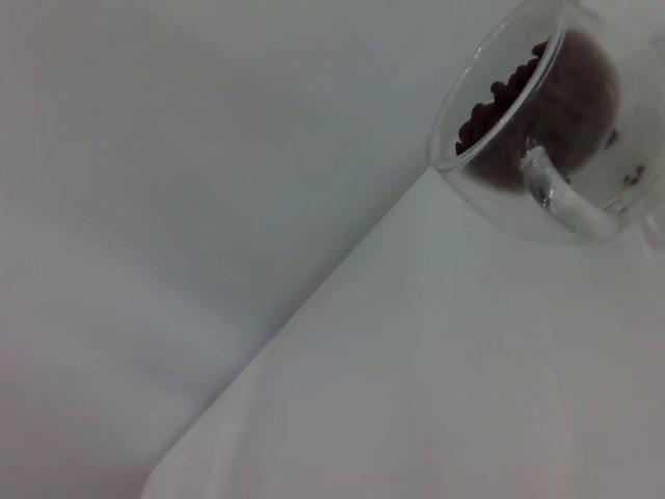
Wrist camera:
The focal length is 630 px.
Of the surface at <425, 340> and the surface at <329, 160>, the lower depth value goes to the surface at <425, 340>.
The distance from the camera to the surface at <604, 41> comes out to 261 mm.
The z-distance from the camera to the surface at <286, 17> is 461 mm.
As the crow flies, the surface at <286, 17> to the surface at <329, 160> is 123 mm.
